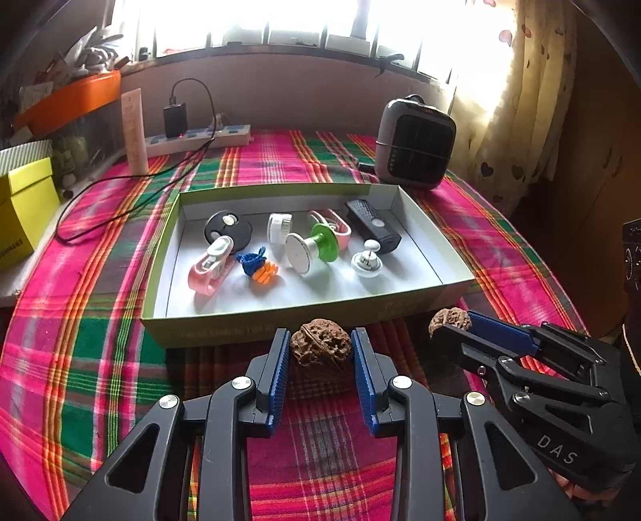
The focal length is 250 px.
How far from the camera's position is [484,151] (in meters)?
0.596

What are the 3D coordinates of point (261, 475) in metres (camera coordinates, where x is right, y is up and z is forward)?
(-0.032, -0.110, 0.098)

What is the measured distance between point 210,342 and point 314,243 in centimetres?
10.4

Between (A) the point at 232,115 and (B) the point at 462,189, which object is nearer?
(B) the point at 462,189

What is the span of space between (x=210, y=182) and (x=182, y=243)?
0.412 ft

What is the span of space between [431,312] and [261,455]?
0.166 metres

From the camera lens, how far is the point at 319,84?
1.570 ft

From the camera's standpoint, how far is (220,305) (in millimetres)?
167

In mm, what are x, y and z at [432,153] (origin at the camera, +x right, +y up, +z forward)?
(163, 173, 304)

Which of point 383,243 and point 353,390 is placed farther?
point 383,243

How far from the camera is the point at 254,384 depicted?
7.7cm

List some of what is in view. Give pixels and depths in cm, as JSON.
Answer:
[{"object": "wrinkled brown walnut", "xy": [321, 348], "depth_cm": 10.4}]

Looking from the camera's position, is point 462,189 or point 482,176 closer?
point 462,189

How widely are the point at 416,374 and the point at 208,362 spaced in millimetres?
140

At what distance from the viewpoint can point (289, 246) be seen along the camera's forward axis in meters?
0.190

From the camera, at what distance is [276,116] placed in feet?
1.683

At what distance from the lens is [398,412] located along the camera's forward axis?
67 mm

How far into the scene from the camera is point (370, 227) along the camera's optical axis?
0.220 meters
